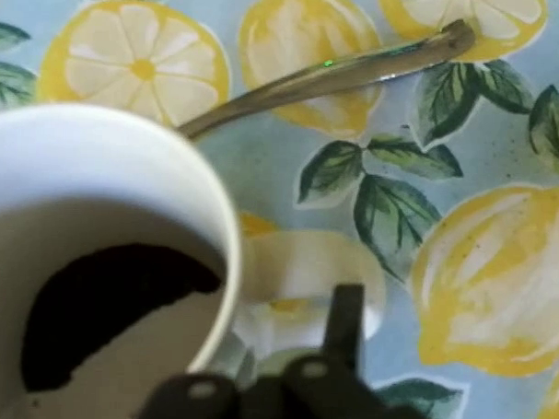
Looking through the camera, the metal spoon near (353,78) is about 11.1 in away.
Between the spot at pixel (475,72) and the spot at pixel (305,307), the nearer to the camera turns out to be the spot at pixel (305,307).
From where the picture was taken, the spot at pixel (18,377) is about 8.9 in away.
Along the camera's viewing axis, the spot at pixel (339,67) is 11.2 in out.
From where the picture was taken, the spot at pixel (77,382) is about 9.0 in away.
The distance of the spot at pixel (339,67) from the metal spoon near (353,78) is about 0.3 in.
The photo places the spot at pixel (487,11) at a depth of 11.8 in.
